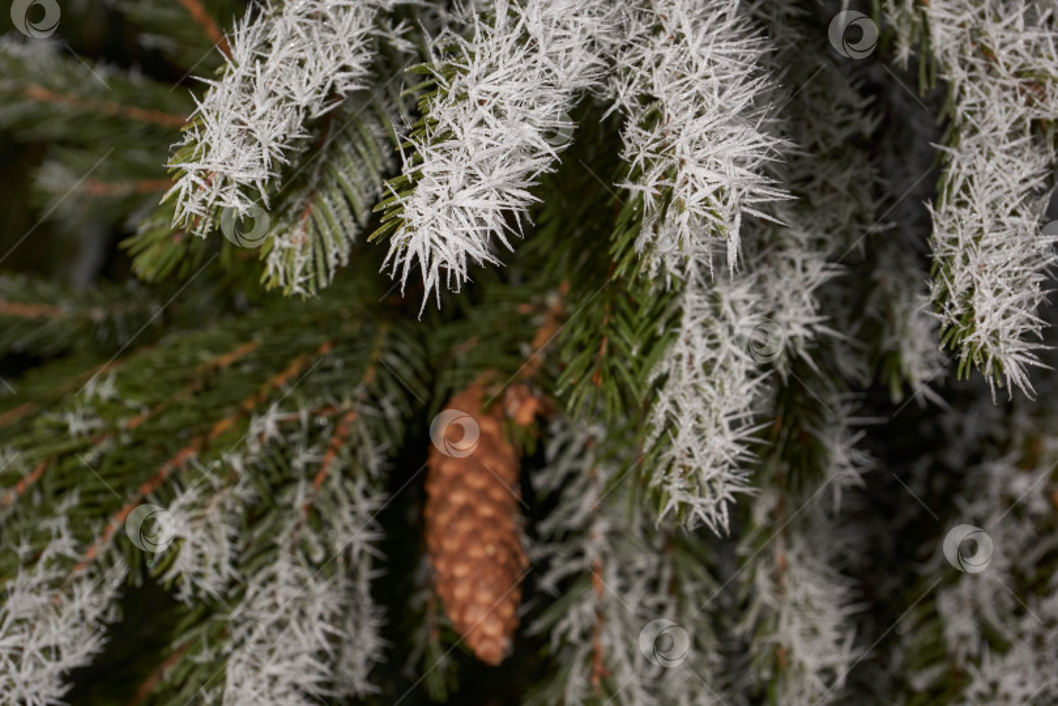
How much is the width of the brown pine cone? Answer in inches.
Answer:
1.4 inches.
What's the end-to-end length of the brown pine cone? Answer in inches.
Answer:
4.1 inches.
